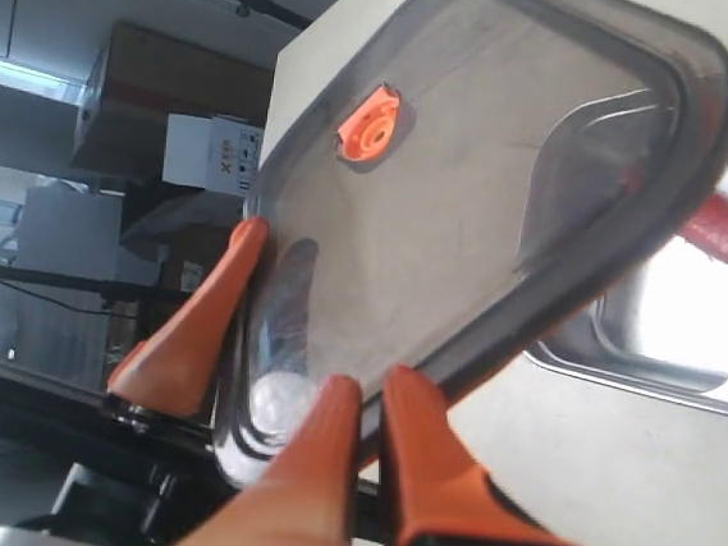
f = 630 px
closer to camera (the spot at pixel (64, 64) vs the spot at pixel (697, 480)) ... The spot at pixel (697, 480).
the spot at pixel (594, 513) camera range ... 0.37 m.
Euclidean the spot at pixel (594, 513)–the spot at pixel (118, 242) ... 2.00 m.
